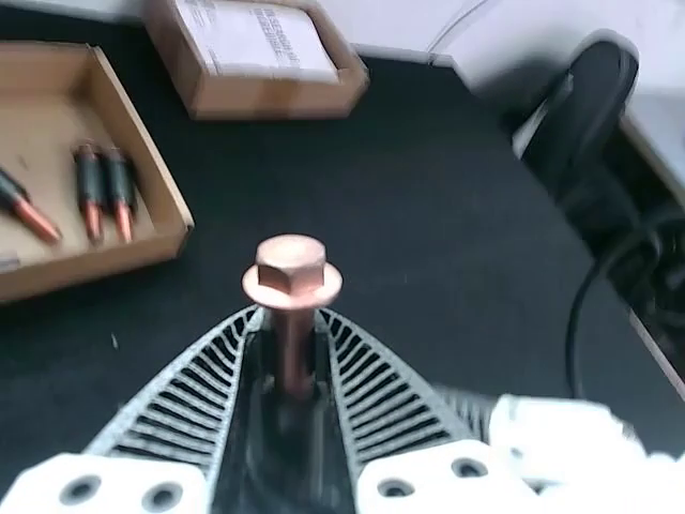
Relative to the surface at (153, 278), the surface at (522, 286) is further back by twenty-one centimetres.
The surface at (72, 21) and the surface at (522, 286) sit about fifty centimetres from each other.
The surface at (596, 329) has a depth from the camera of fifty-five centimetres.
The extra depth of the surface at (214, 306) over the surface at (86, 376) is six centimetres.
